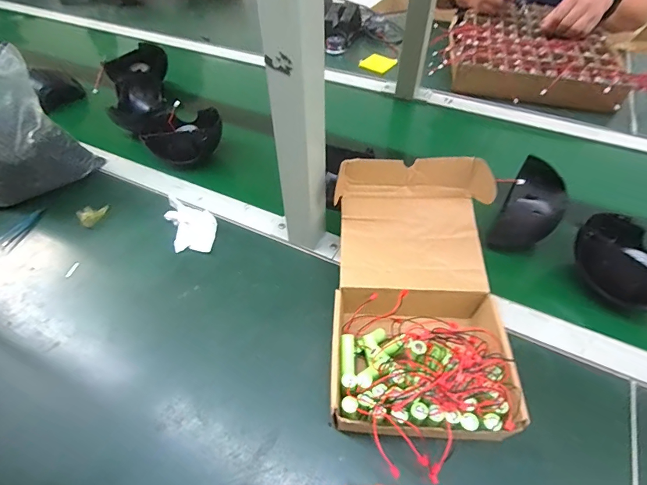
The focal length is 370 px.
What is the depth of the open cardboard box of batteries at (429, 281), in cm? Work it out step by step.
Opposite edges: (451, 157), (453, 439)
True size ≈ 30.4 cm
Size in the image = sqrt((453 - 451)^2 + (439 - 157)^2) = 282 px
Distance = focal length * true size / size in the image = 370 * 30.4 / 282 = 39.9 cm
